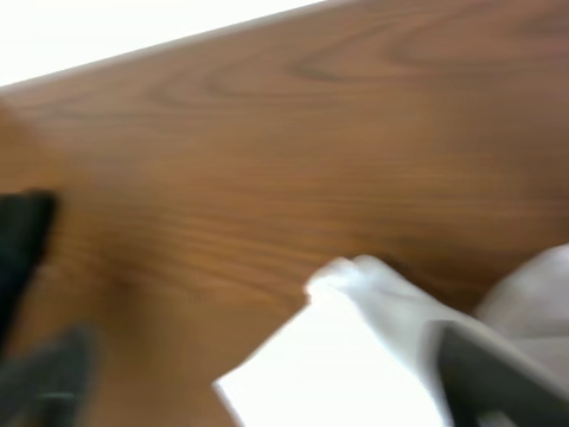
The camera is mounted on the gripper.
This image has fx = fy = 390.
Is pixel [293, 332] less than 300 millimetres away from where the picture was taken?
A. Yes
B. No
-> A.
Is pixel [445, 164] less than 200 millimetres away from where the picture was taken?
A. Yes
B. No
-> B.
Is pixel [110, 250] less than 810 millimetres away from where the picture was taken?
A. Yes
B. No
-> A.
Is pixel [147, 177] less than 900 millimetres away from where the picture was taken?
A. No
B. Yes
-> B.
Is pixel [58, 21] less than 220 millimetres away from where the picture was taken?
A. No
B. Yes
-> A.
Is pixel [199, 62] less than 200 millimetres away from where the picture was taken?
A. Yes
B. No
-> B.
